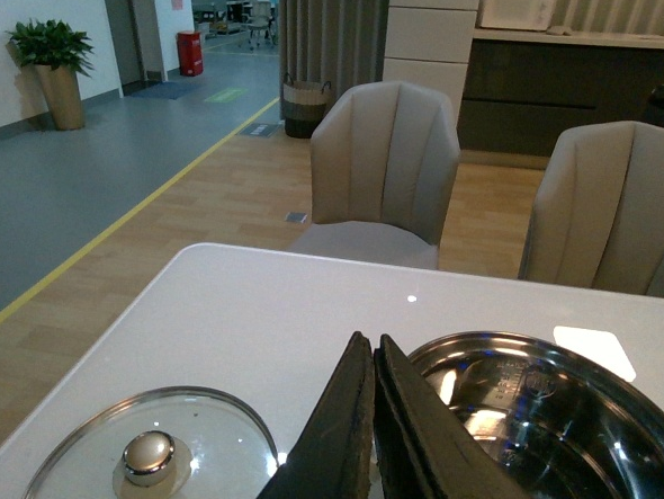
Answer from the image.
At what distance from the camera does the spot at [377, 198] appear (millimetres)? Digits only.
1572

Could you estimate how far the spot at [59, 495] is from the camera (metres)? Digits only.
0.425

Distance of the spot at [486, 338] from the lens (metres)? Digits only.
0.425

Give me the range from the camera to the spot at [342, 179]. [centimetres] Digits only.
154.0

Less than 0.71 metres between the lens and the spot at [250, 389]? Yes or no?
Yes.

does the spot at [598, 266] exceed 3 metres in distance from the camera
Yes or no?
No.

